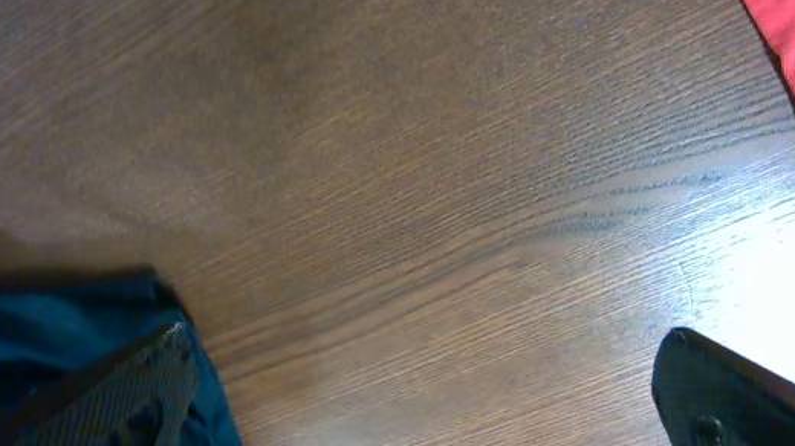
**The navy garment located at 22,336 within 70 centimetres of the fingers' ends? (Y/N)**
Y

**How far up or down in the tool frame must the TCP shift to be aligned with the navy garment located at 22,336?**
13.5 centimetres down

